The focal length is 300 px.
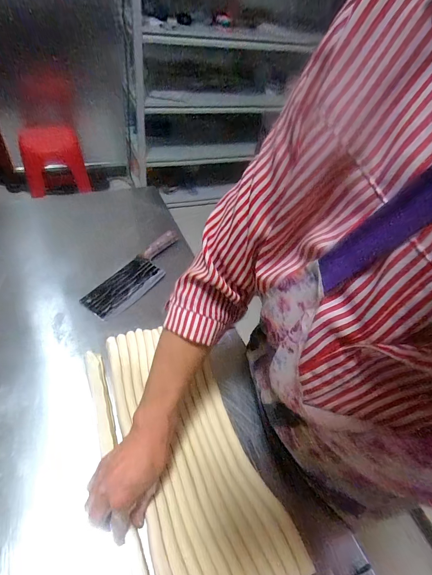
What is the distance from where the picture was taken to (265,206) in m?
0.277

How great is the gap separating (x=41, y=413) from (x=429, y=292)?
523 mm

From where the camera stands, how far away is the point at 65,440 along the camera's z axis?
17.40 inches

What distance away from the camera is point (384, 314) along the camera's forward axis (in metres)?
0.203

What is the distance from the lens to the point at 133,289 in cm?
64.2

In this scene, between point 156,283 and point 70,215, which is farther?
point 70,215

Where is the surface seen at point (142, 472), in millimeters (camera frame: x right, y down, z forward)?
(-87, 220, 339)

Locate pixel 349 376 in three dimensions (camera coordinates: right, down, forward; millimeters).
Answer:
(100, 67, 229)

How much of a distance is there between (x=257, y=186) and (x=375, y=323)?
15.1cm

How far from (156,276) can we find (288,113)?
0.479m

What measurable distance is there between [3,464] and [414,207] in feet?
1.806

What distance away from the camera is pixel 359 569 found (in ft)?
1.217

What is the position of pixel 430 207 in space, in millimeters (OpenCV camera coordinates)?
(118, -44, 179)

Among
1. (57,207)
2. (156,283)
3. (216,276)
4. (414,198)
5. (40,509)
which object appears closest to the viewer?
(414,198)

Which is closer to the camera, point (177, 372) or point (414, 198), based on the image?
point (414, 198)

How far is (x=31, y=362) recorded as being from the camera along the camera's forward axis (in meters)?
0.507

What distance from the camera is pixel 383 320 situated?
0.670 feet

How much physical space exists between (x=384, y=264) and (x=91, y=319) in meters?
0.519

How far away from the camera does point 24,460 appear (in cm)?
40.7

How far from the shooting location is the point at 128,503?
0.320 metres

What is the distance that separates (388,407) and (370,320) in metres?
0.061

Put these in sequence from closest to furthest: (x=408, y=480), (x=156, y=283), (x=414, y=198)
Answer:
(x=414, y=198)
(x=408, y=480)
(x=156, y=283)

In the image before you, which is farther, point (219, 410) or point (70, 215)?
point (70, 215)
